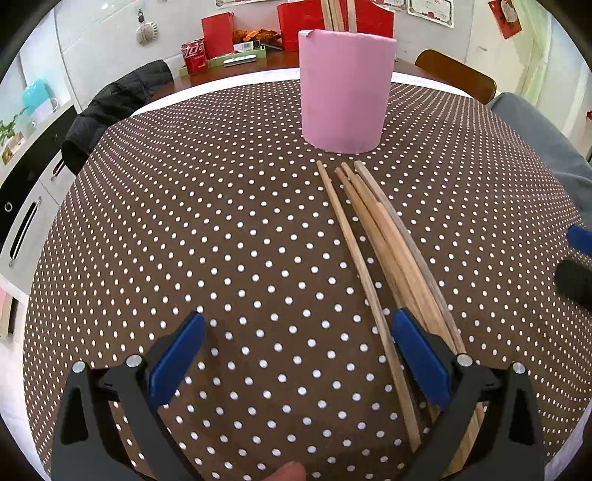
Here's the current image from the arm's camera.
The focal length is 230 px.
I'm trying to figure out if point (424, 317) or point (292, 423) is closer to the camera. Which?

Closer: point (292, 423)

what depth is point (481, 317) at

The depth is 0.106 metres.

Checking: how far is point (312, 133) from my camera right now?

About 0.185 metres.

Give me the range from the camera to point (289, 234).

0.145 metres or so.

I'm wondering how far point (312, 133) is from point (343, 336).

About 0.166 metres apart.

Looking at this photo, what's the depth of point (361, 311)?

The depth is 0.117 metres.

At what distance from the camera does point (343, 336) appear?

It's 0.110 metres away.

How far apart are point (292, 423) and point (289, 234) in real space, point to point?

About 0.110 metres.

